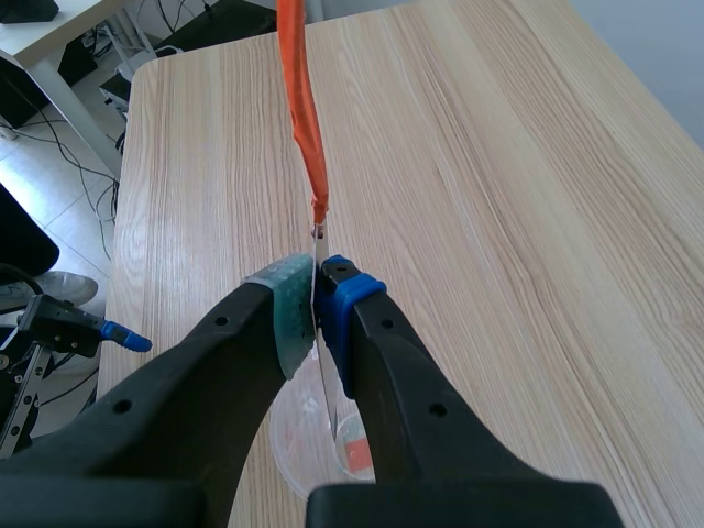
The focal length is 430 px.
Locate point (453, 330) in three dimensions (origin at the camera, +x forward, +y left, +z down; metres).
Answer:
(0.362, -0.079, 0.058)

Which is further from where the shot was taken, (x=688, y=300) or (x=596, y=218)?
(x=596, y=218)

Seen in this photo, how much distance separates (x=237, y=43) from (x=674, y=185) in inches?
22.53

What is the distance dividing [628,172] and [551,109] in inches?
4.43

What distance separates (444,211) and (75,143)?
1701mm

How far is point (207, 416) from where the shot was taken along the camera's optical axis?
0.078 meters

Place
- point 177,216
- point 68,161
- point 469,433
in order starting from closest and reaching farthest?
point 469,433 → point 177,216 → point 68,161

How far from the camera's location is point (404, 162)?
46.4cm

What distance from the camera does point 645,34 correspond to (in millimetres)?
746

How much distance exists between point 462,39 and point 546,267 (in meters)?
0.351

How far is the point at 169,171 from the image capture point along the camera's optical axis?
0.492m

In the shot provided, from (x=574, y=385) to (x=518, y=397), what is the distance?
4.4 cm

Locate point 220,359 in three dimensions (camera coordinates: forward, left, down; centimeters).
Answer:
(8.0, 2.6, 1.8)

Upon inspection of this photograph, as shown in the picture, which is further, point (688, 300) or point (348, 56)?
point (348, 56)

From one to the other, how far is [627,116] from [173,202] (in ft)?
1.658

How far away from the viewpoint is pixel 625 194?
0.414 metres

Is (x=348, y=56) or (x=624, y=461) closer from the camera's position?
(x=624, y=461)

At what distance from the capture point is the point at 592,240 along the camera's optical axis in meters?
0.392

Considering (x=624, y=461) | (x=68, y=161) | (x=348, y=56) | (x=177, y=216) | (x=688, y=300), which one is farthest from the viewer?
(x=68, y=161)

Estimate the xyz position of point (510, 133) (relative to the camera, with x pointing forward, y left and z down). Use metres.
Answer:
(0.470, -0.167, -0.141)

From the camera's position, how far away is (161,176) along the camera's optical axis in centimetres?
48.9

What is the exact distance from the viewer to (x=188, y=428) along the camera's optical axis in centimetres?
7.2

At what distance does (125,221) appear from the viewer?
1.507 feet
